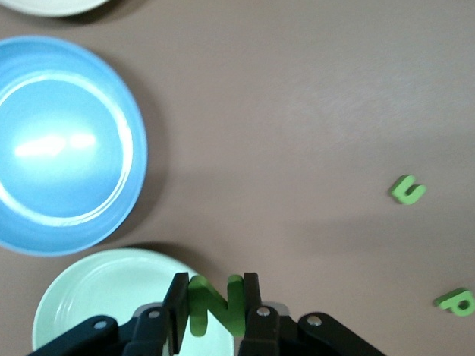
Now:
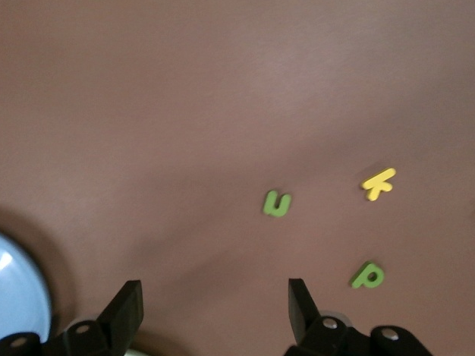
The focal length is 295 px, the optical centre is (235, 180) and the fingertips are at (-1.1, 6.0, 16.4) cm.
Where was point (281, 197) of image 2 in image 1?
[416, 186]
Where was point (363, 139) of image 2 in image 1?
out of view
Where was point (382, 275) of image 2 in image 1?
[474, 307]
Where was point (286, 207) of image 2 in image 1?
[417, 197]
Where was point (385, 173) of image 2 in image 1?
out of view
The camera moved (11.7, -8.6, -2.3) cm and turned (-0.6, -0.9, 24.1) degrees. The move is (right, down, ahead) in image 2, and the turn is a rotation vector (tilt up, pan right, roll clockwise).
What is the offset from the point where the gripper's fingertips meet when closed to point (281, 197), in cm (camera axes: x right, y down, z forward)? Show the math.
Same point in image 1: (416, 186)
Lens distortion: small
Corrected for the turn = (416, 186) rotated by (0.6, 0.9, -24.1) degrees = (408, 107)
Parallax in x = 408 - 281 = 127 px
Pixels from centre = 408 - 235 = 173 px
Depth = (focal length × move right - pixels from centre × move ahead) / parallax = (295 × 11.7 - 173 × (-2.3)) / 127 = (3451.5 - (-397.9)) / 127 = 3849.4 / 127 = 30.3 cm
Right of the camera = (x - centre x) × depth / focal length = (281 - 235) × 30.3 / 295 = 4.7 cm
Down from the camera = (y - centre y) × depth / focal length = (197 - 180) × 30.3 / 295 = 1.7 cm
Offset = (right, down, depth) - fingertips = (4.7, 1.7, 30.3) - (-1.1, 6.0, 16.4) = (5.8, -4.3, 13.9) cm
Between the fingers? no
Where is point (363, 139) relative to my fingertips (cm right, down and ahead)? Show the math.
Same point in image 1: out of view, so can't triangulate
Depth ≈ 29.4 cm
Right of the camera = (x - centre x) × depth / focal length = (363 - 235) × 29.4 / 295 = 12.8 cm
Down from the camera = (y - centre y) × depth / focal length = (139 - 180) × 29.4 / 295 = -4.1 cm
Offset = (right, down, depth) - fingertips = (12.8, -4.1, 29.4) - (-1.1, 6.0, 16.4) = (13.9, -10.1, 13.0) cm
Between the fingers? no
